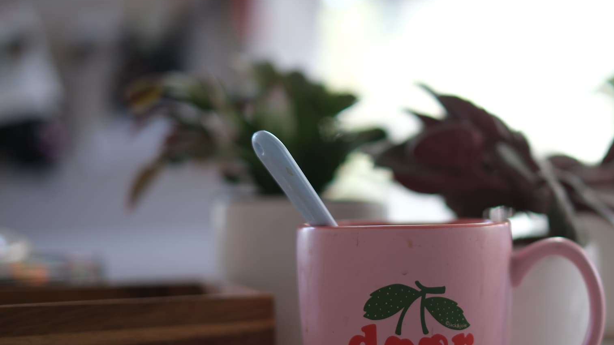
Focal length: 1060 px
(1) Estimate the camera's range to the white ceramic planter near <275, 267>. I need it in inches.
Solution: ~23.0 in.
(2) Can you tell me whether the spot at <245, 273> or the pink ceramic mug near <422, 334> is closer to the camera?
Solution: The pink ceramic mug near <422, 334>.
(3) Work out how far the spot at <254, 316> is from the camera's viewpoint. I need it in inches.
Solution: ~19.9 in.
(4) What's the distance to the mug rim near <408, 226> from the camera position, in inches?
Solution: ~17.4 in.
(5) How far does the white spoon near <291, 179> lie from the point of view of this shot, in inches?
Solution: ~17.6 in.
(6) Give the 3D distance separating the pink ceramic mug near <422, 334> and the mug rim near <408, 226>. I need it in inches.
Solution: ~1.8 in.
